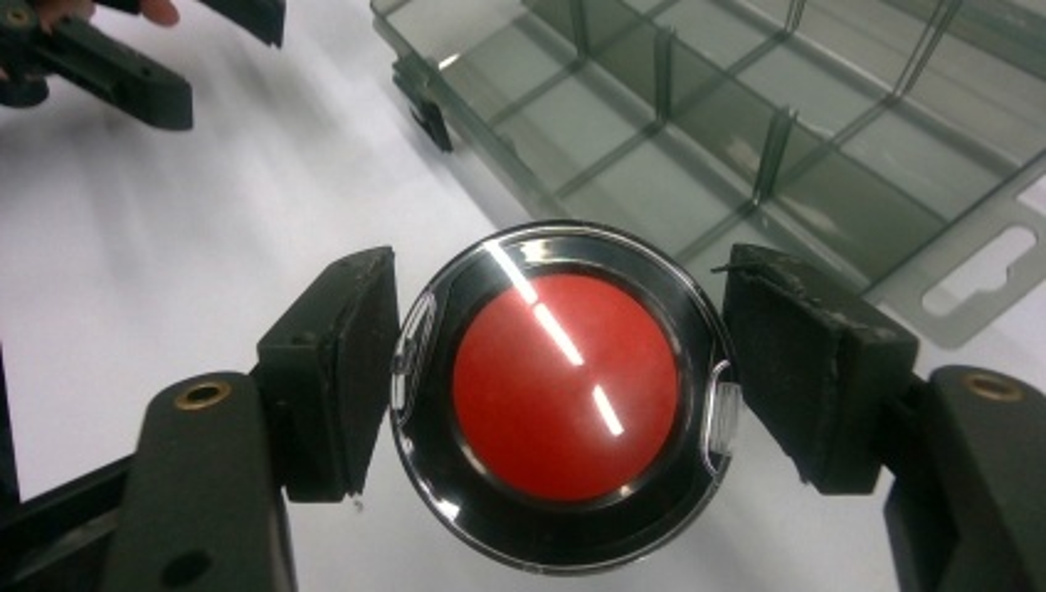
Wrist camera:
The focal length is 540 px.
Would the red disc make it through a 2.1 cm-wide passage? No
